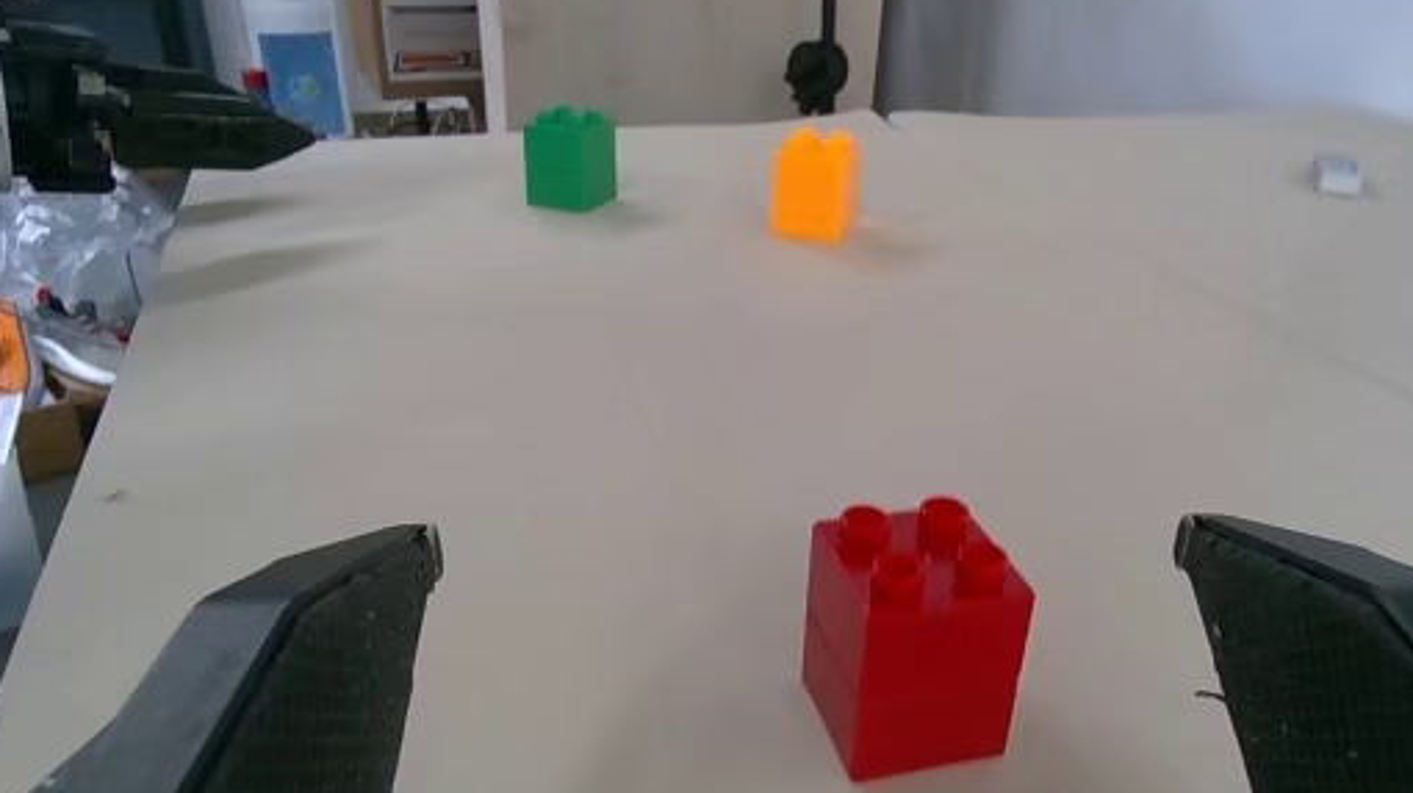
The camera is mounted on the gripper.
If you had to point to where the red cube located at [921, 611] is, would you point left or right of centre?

right

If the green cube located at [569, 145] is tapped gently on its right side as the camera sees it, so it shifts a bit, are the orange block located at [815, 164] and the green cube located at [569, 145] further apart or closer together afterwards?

further apart

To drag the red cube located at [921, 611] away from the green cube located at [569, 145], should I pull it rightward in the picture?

yes

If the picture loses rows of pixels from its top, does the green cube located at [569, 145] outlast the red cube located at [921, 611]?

no

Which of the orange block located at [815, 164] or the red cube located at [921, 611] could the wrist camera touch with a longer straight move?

the orange block

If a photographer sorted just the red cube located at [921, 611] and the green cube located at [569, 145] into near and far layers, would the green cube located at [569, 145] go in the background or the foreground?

the background

